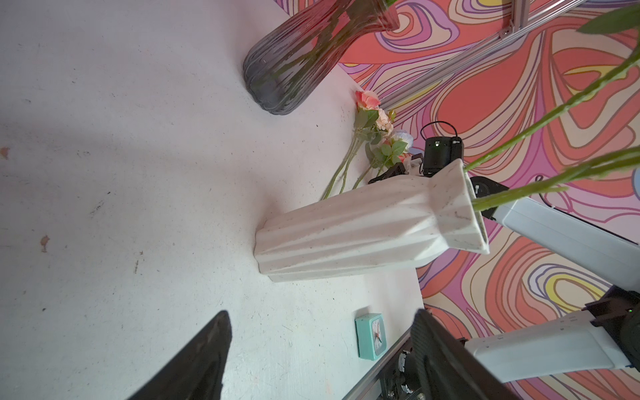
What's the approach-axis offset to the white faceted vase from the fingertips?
9.2 centimeters
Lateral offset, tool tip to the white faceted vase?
right: 5.5 centimeters
